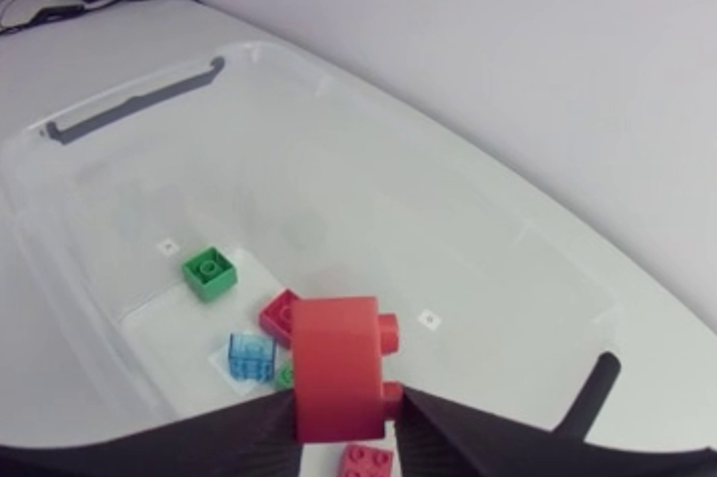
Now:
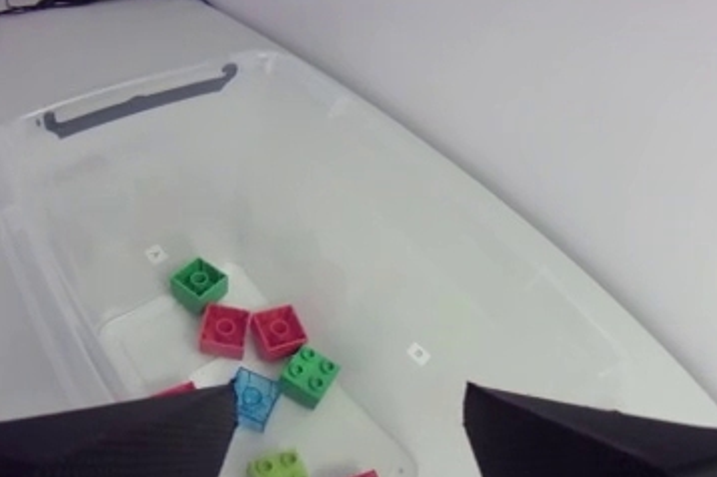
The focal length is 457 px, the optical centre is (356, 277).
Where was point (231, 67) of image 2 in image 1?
[219, 60]
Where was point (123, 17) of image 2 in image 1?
[115, 23]
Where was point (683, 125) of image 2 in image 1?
[674, 75]
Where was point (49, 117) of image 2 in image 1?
[51, 126]
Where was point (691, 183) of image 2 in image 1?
[688, 132]
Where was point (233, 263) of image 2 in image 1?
[242, 248]
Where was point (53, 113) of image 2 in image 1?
[54, 122]
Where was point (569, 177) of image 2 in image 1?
[567, 136]
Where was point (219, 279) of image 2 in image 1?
[227, 267]
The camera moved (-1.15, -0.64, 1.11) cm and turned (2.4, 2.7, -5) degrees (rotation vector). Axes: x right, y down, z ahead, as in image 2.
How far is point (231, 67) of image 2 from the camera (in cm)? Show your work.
In image 1: (219, 60)
Lens distortion: too large to triangulate
Depth by eye ≈ 24.8 cm
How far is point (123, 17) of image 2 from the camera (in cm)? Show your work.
In image 1: (115, 23)
Lens distortion: too large to triangulate
Depth by eye ≈ 60.9 cm
